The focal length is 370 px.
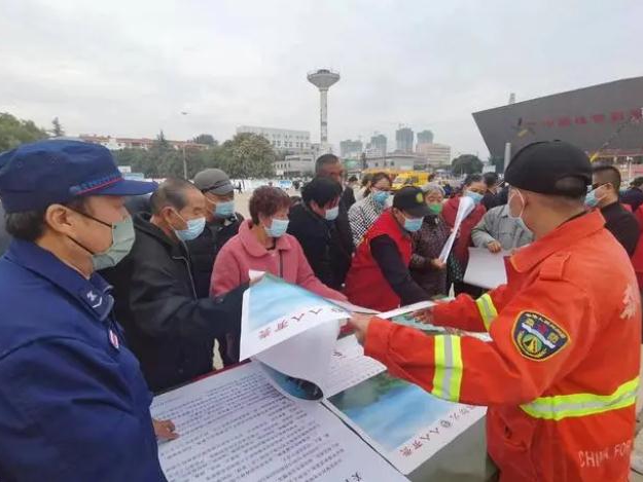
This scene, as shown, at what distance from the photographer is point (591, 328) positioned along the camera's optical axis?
0.82 metres

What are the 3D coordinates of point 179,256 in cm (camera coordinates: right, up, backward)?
(-61, -7, -161)

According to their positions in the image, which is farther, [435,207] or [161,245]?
[435,207]

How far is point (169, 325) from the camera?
1.36 metres

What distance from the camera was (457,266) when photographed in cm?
362

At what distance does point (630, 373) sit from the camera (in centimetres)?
96

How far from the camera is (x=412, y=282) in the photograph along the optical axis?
2090mm

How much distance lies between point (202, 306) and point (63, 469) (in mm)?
733

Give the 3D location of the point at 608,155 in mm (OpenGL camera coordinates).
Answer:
(23983, 7139, -30988)

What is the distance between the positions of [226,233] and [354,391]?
2048 millimetres

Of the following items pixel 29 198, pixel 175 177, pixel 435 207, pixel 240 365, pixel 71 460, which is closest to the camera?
pixel 71 460

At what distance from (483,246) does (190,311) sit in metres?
2.67

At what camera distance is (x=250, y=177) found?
51.5 meters

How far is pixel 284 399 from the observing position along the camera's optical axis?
4.01 feet

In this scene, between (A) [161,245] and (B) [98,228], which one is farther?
(A) [161,245]

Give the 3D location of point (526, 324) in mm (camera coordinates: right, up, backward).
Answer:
(455, -185, -826)

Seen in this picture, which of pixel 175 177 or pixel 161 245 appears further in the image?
pixel 175 177

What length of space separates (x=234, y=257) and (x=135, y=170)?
2407 inches

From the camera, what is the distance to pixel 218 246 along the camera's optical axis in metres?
2.91

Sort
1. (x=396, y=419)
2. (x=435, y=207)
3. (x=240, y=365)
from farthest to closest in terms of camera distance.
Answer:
1. (x=435, y=207)
2. (x=240, y=365)
3. (x=396, y=419)

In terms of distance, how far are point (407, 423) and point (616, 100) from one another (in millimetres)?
35597

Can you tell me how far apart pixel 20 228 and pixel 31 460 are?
46cm

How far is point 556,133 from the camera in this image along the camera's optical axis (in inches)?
1251
